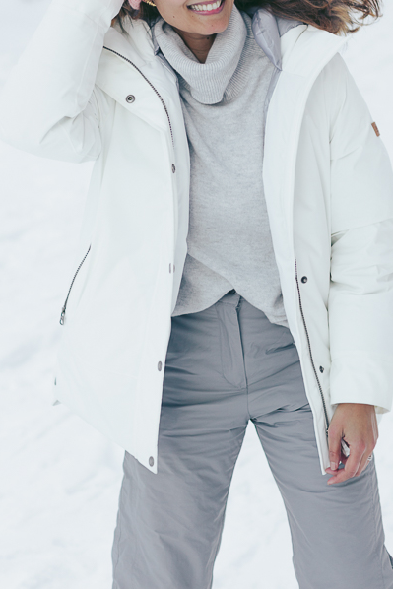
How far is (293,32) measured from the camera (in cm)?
155

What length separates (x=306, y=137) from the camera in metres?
1.49

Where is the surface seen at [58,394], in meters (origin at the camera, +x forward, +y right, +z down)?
(1.78, -0.30, 0.21)

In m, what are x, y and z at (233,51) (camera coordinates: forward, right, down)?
(1.52, 0.07, -0.46)

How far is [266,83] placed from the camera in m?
1.56

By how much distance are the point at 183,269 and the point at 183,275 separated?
0.02 meters

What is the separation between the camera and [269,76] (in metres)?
1.56

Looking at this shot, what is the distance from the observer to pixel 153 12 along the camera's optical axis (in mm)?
1665

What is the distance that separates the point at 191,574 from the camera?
1668 mm

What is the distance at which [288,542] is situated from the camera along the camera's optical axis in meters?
2.67

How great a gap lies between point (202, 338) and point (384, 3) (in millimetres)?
7581

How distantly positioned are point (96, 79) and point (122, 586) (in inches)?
39.8

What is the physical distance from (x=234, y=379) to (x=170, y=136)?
19.3 inches

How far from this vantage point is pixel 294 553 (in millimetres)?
1670

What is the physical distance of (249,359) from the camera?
161 cm

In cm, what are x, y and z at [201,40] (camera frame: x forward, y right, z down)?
(159, 1, -51)

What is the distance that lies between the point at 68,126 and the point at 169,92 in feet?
0.68

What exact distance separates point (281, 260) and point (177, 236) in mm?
198
